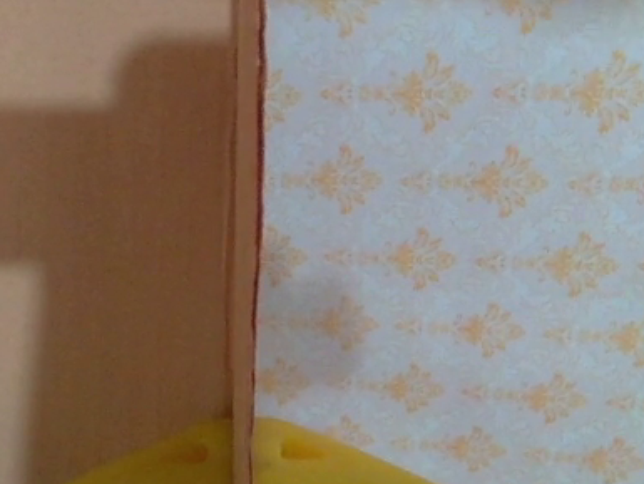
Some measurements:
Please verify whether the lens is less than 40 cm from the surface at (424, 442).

no

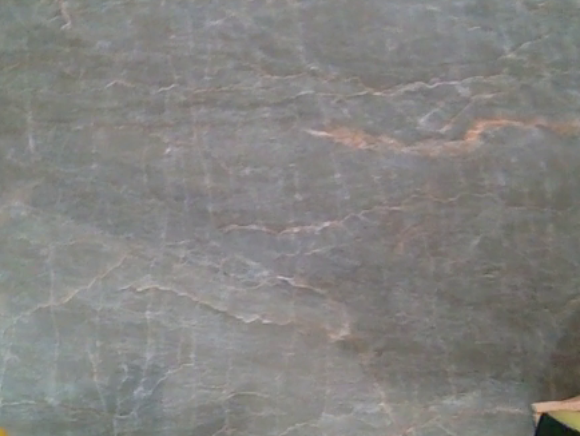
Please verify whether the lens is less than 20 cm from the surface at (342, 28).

no

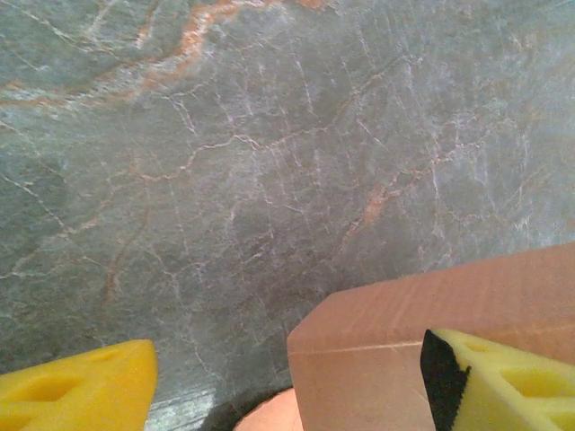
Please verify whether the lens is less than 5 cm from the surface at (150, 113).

no

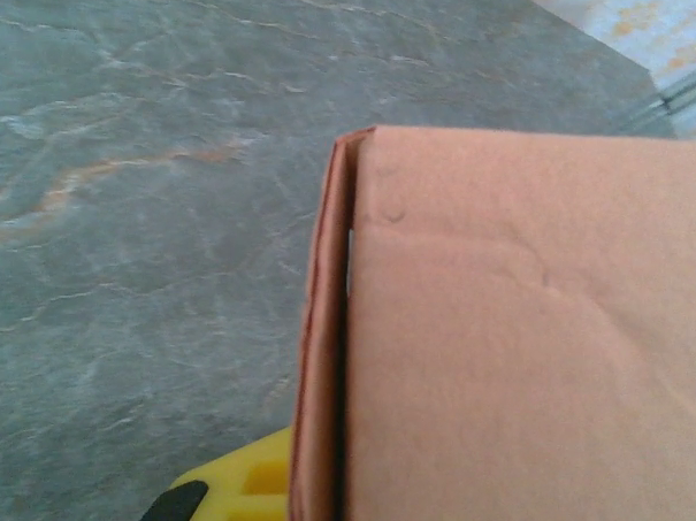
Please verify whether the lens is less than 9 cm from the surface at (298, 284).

no

